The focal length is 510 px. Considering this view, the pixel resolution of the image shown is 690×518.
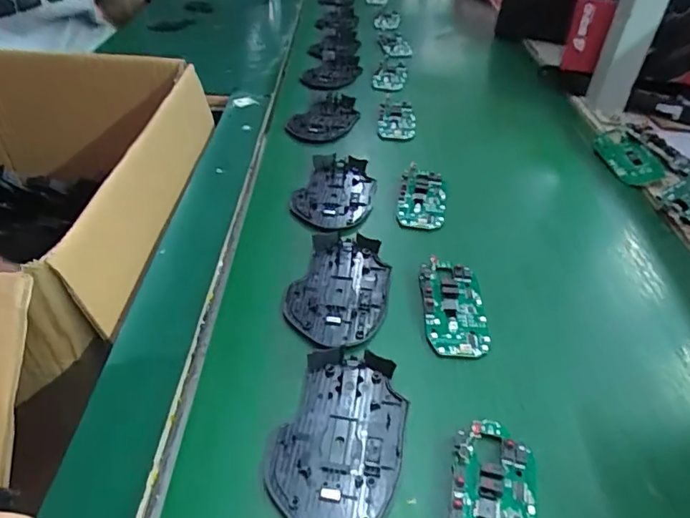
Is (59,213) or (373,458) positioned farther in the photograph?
(59,213)

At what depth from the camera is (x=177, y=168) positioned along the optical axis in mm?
564

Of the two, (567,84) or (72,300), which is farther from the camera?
(567,84)

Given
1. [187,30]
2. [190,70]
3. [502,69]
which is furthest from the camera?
[502,69]

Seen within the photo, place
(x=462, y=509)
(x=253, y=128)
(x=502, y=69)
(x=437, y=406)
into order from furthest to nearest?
(x=502, y=69) → (x=253, y=128) → (x=437, y=406) → (x=462, y=509)

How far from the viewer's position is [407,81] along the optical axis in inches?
26.14

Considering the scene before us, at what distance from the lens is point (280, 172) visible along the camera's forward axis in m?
0.506

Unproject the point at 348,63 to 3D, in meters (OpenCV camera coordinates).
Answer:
(0.004, -0.261, 0.677)

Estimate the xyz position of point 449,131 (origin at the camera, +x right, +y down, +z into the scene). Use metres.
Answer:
(0.125, -0.153, 0.608)

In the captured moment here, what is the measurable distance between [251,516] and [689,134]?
0.626m

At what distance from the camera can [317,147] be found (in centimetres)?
54.0

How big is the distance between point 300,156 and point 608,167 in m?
0.325

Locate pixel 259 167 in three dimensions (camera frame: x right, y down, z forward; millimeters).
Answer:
(-86, -92, 512)

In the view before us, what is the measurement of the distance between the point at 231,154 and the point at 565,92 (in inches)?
17.11

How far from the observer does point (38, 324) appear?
1.090 ft

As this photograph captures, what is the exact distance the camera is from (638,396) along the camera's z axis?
34.3cm

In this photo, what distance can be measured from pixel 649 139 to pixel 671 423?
0.333m

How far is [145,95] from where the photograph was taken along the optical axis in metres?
0.508

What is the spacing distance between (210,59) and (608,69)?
1.609ft

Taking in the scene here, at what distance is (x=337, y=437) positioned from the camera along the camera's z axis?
1.001 ft

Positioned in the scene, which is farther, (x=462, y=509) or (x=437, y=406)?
(x=437, y=406)

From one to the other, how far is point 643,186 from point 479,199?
6.30 inches

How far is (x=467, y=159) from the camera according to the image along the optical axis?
58.9 cm
